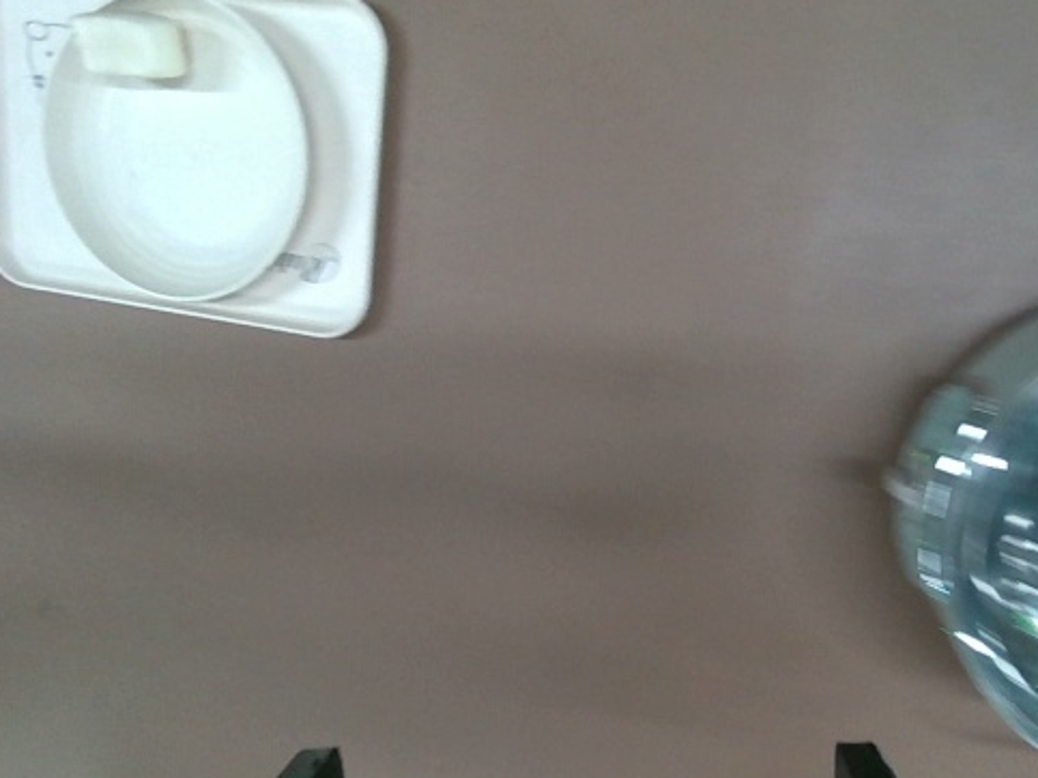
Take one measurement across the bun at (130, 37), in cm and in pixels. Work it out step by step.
True size ≈ 3.8 cm
Edge pixels: (129, 77), (132, 13)
Size in pixels = √((132 − 129)² + (77 − 13)²) = 64 px
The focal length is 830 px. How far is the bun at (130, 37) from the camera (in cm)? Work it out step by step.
Depth = focal length × true size / size in pixels = 830 × 3.8 / 64 = 49.3 cm
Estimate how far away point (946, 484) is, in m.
0.415
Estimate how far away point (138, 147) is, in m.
0.578
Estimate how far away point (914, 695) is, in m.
0.558
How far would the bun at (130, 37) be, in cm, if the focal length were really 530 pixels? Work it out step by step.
Depth = focal length × true size / size in pixels = 530 × 3.8 / 64 = 31.5 cm
